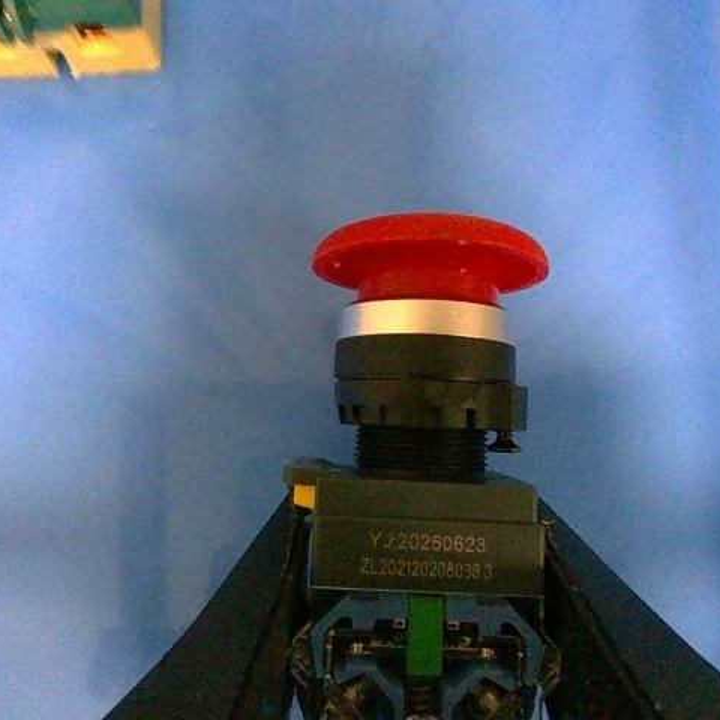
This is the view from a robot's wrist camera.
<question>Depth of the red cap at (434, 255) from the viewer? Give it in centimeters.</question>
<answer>around 8.5 centimeters</answer>
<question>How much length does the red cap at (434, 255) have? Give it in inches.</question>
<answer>around 1.4 inches</answer>
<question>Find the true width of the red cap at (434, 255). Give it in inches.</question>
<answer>around 0.5 inches</answer>
